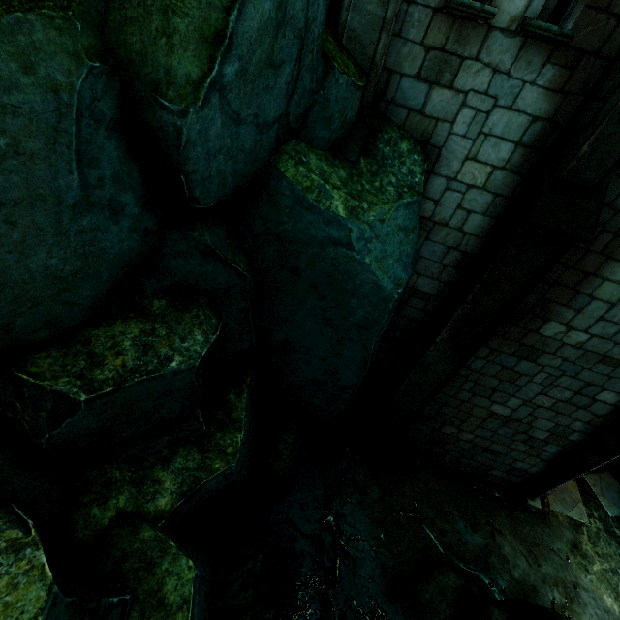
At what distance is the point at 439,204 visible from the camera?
4.93 metres

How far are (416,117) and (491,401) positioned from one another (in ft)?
20.0

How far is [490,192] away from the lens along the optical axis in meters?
4.66

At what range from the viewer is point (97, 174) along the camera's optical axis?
6.91 ft

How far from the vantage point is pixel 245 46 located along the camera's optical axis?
2.21 metres

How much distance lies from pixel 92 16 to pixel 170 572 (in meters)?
3.98

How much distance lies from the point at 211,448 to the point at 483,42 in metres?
5.66

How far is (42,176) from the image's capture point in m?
1.86

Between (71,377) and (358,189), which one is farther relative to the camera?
(358,189)

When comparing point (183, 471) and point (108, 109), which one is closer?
point (108, 109)

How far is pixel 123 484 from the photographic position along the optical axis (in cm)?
295

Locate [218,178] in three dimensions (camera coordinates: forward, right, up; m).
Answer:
(2.73, -0.81, 1.16)

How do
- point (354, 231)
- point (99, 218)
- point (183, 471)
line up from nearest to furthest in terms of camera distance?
point (99, 218) → point (183, 471) → point (354, 231)

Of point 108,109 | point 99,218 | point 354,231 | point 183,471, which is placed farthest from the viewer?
point 354,231

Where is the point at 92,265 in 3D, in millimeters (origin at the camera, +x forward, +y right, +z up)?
(2404, -1687, 342)

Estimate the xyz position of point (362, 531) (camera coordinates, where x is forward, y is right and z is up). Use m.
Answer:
(7.23, 1.23, -5.16)

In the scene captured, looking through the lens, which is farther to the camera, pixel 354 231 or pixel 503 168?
pixel 503 168

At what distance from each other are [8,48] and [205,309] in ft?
7.11

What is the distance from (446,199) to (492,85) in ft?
4.78

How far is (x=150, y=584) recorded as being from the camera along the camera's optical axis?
2.54 m

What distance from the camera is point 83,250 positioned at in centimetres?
229

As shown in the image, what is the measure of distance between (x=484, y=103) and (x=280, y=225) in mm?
3175

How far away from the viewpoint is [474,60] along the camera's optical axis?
12.6ft
